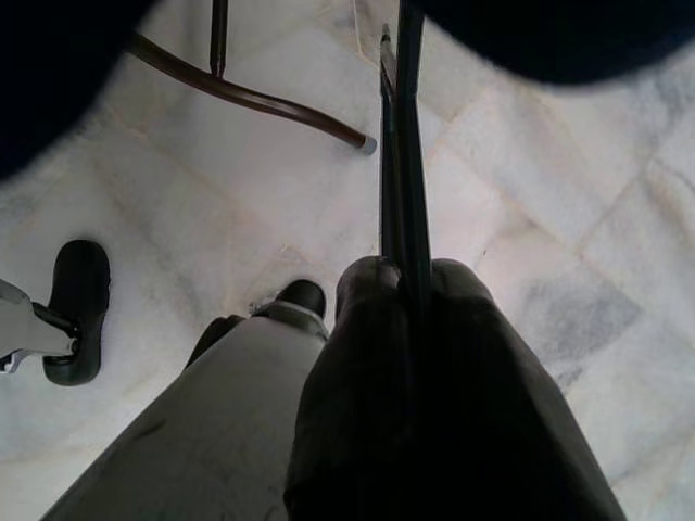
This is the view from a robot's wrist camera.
Estimate the camera's range to the surface at (585, 193). (in centimeters) Number only.
64.8
Could you estimate how far the surface at (155, 104) is from the camera, in centimeters? Number only.
59.2
From this vantage point, how far off is the surface at (17, 417), in centimeters? Number only.
58.6
Depth reading at the surface at (686, 321), in centimeters? Number only.
66.2
What's the camera's distance to the surface at (184, 214), in centimeters? Number only.
60.0
What's the camera's distance to the surface at (468, 231), in centimeters? Number only.
63.1
Find the depth of the surface at (624, 225). (in centimeters) Number only.
65.4
